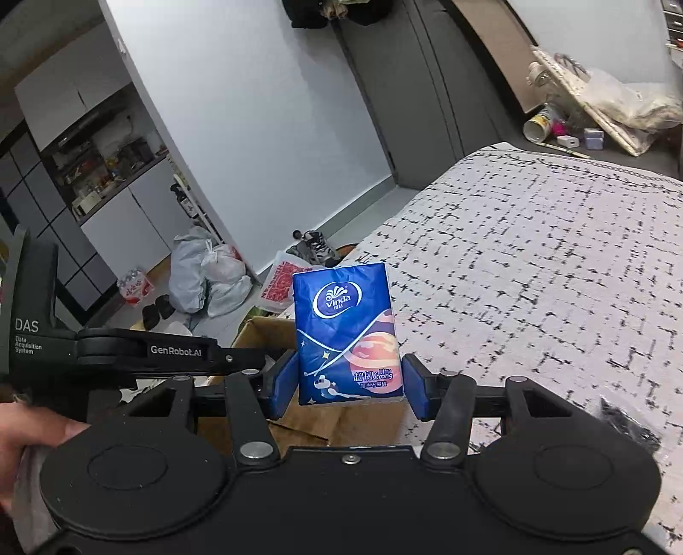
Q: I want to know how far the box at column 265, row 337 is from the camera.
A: 33.3 centimeters
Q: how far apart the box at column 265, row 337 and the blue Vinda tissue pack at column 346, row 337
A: 21.9 centimeters
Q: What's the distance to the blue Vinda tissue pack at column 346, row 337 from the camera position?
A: 13.7 centimeters
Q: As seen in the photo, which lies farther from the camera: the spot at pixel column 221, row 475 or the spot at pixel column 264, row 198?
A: the spot at pixel column 264, row 198
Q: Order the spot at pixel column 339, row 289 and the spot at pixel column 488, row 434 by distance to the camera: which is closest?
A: the spot at pixel column 339, row 289
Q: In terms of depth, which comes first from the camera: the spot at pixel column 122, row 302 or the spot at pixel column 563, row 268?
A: the spot at pixel column 563, row 268
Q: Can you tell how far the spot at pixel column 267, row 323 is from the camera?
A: 31.3 centimeters
